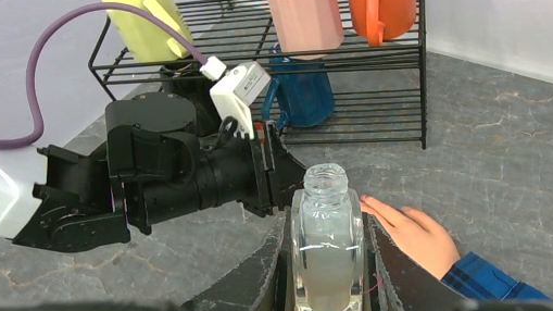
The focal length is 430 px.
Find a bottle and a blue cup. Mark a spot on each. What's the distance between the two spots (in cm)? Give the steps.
Bottle: pixel (325, 212), depth ≈ 12.1 cm
Blue cup: pixel (303, 96), depth ≈ 59.3 cm
Difference in the image plane ≈ 11.7 cm
Depth difference = 59.3 − 12.1 = 47.2 cm
Straight-line distance = √(difference in the image plane² + depth difference²) = √(11.7² + 47.2²) = 48.6 cm
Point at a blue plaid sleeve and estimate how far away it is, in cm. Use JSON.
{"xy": [473, 277], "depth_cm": 40.7}
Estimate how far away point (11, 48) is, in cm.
67.2
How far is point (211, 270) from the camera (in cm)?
52.0
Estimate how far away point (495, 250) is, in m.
0.474
